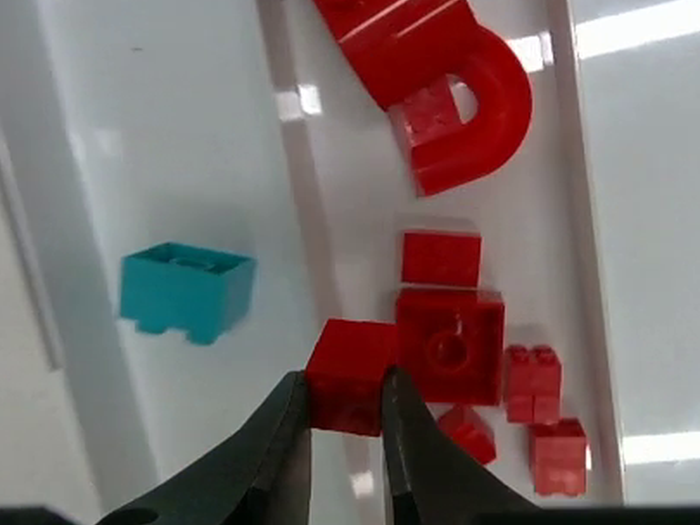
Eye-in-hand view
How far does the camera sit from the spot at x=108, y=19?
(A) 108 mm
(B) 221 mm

B

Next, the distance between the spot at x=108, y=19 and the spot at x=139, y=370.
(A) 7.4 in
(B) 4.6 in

B

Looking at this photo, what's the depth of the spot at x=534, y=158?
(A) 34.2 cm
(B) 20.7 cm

B

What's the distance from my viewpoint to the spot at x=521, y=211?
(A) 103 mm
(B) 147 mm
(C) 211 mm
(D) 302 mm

C

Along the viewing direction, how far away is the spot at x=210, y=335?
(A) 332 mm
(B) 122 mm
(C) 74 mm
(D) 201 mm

D

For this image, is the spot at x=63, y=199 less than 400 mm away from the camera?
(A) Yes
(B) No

A

